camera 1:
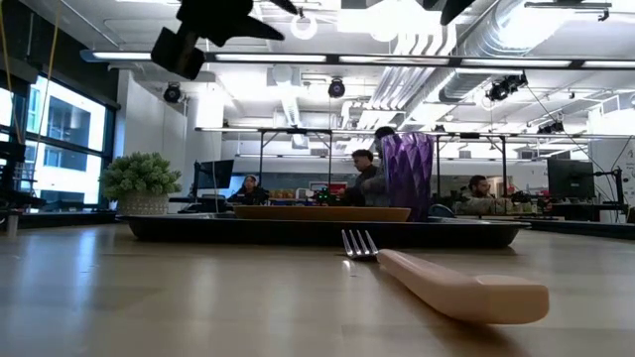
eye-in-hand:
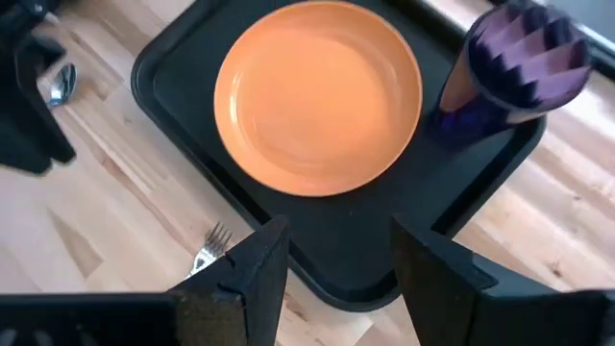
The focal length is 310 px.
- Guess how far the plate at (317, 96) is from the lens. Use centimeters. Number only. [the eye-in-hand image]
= 40.4
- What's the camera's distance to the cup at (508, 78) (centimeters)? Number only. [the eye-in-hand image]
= 29.2
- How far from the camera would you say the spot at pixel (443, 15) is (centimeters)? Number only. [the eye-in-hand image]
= 39.6
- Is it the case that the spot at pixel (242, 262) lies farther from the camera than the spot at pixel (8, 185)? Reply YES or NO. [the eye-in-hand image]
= NO
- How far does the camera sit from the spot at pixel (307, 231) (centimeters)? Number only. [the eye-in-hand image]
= 37.7
